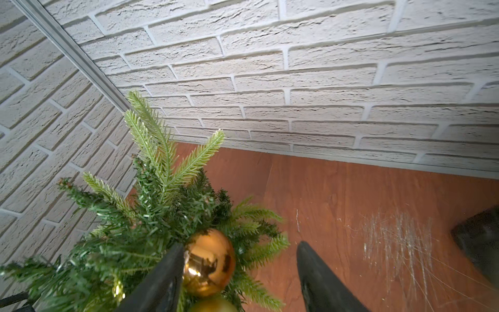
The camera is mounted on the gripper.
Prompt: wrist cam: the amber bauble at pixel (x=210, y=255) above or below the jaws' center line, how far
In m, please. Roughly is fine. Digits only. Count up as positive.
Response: -0.04

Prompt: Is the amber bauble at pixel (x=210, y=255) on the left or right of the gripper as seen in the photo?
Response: left

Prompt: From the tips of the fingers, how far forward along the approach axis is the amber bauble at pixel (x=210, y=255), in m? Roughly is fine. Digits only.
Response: 0.03

